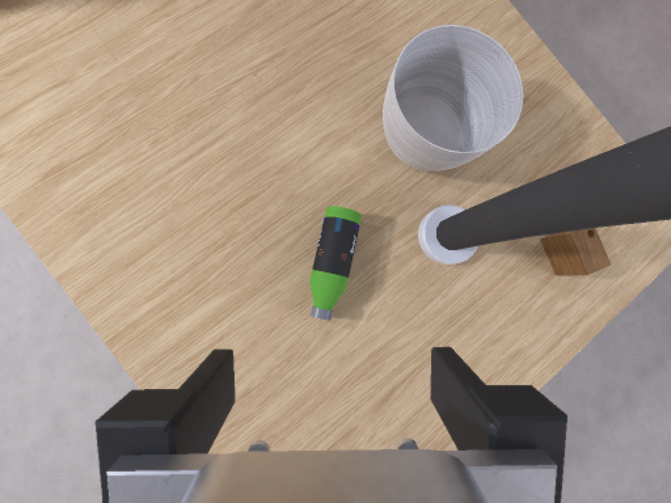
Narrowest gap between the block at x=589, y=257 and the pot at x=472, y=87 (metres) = 0.171
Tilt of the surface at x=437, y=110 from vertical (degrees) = 90
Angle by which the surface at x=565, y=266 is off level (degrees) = 90
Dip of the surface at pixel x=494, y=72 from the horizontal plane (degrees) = 88
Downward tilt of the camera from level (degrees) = 82
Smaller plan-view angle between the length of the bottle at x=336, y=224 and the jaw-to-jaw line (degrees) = 77
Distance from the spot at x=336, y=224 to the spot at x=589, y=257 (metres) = 0.362
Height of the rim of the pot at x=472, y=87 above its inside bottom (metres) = 0.112
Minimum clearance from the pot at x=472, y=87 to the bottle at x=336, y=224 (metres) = 0.102
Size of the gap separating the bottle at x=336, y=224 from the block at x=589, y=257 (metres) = 0.295
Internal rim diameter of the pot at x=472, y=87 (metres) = 0.164
